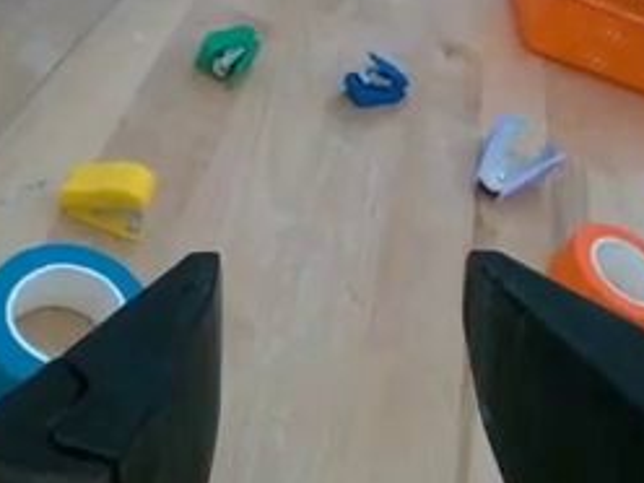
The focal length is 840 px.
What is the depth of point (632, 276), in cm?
41.8
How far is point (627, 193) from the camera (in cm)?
51.1
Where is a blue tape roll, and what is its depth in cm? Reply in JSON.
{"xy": [74, 279], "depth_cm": 30.3}
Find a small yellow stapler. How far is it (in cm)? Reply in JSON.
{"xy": [107, 190], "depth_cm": 34.0}
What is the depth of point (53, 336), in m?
0.303
